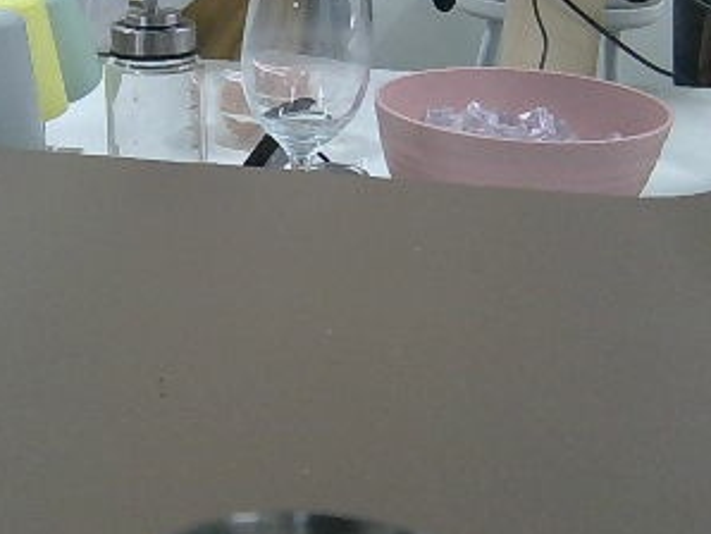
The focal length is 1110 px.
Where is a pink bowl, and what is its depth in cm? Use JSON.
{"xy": [628, 110], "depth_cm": 77.9}
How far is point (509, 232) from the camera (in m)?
0.509
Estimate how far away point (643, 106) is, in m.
0.767
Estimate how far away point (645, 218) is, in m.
0.529
